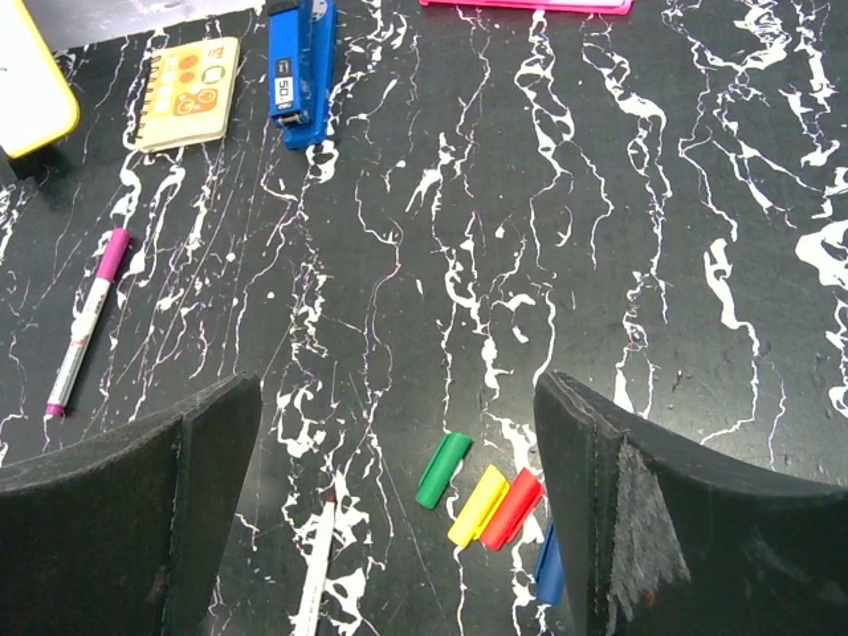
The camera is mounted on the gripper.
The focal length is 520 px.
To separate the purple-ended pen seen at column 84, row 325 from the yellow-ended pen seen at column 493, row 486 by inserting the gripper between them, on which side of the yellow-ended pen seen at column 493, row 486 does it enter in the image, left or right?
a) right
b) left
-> b
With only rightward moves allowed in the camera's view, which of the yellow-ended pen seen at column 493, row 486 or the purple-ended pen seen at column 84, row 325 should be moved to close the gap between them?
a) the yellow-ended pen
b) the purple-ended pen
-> b
